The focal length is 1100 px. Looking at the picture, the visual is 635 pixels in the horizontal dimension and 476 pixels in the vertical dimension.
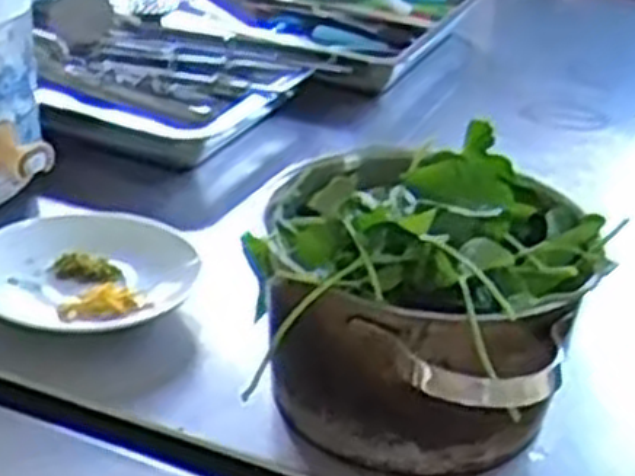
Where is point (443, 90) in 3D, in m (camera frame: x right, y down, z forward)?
(0.138, -0.161, 1.201)

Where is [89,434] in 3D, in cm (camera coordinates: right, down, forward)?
(-13.0, 11.2, 63.4)

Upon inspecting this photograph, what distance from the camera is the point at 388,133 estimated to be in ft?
3.693

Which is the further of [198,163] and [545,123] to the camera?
[545,123]

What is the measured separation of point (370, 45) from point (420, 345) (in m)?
0.630

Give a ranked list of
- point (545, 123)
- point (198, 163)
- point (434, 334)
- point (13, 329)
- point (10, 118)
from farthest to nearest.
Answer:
point (545, 123) > point (198, 163) > point (10, 118) > point (13, 329) > point (434, 334)

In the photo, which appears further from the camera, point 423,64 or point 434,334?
point 423,64

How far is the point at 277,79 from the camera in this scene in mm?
1026

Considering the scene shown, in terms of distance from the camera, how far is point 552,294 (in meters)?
0.576

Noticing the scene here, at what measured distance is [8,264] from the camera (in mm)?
776

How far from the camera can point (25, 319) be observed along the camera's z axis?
2.296 feet

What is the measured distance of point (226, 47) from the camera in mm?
1048

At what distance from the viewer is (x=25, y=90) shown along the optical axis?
0.815 m

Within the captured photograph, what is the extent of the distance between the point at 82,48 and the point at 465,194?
20.39 inches

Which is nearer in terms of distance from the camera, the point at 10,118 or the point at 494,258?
the point at 494,258

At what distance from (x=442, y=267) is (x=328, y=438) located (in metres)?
0.129

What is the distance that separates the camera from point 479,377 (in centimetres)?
54.2

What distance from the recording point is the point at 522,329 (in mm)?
579

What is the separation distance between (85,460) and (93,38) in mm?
533

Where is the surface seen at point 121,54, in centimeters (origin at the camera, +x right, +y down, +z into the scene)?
(-18.2, -17.1, 103.4)

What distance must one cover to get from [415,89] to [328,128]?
5.68 inches

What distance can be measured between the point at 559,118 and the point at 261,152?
33.6 centimetres

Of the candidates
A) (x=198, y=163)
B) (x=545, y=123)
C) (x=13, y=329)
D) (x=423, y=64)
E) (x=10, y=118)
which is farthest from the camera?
(x=423, y=64)
